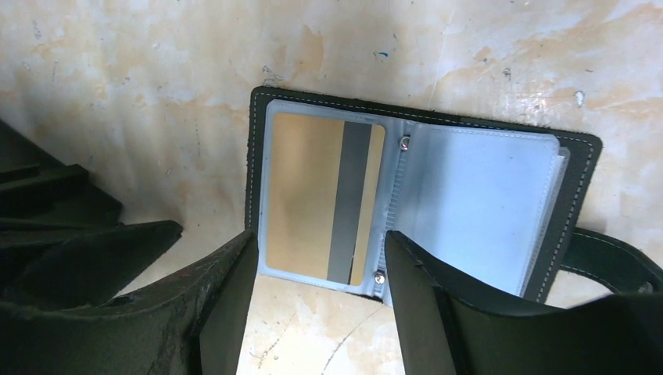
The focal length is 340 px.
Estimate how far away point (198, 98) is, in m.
0.185
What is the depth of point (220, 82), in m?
0.179
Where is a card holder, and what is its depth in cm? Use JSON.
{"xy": [364, 168], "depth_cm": 15.9}
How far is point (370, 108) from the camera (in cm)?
15.7
